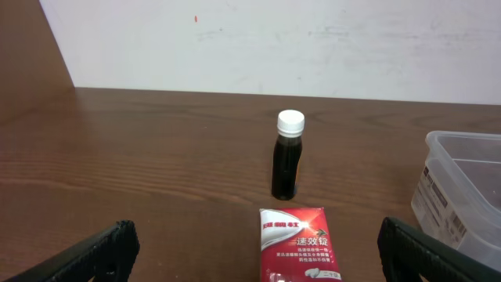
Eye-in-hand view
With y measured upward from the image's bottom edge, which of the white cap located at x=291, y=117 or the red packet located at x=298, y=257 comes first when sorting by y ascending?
the red packet
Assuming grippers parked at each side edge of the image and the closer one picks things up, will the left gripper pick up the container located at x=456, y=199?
no
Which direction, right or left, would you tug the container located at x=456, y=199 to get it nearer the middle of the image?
left
